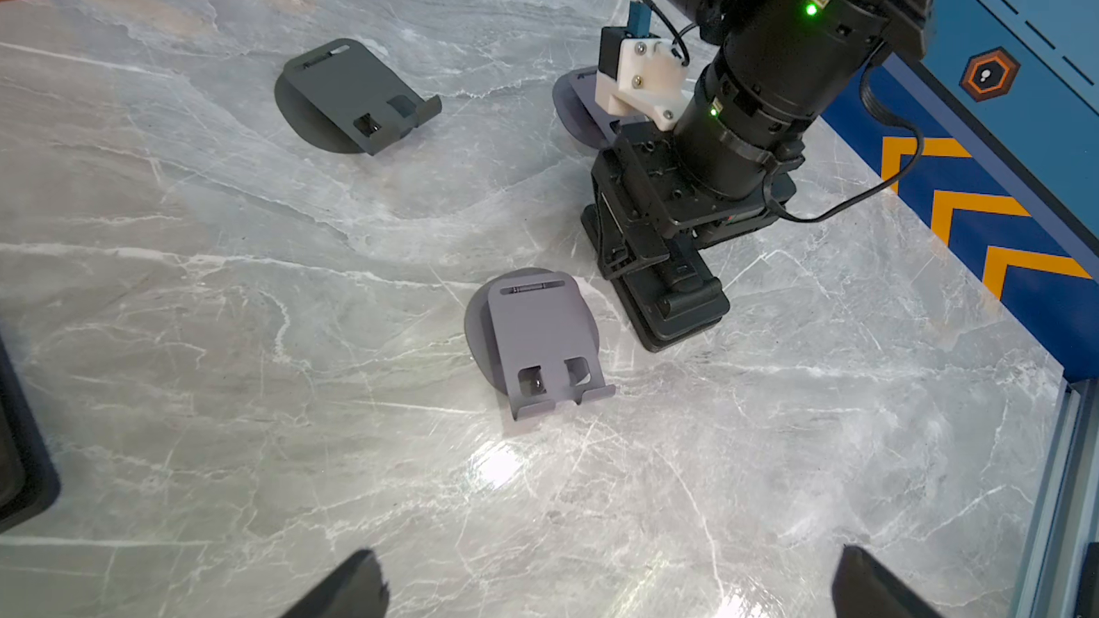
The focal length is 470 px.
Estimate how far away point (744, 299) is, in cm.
36.8
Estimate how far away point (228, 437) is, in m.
0.222
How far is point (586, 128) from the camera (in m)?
0.386
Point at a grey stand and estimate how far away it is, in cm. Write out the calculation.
Position in the image: (531, 329)
Edges: (475, 360), (595, 323)
Size in pixels = sqrt((595 - 475)^2 + (360 - 323)^2) = 126 px
Real size ≈ 7.5 cm
Distance from the camera = focal length * real size / size in pixels = 470 * 7.5 / 126 = 28.0 cm
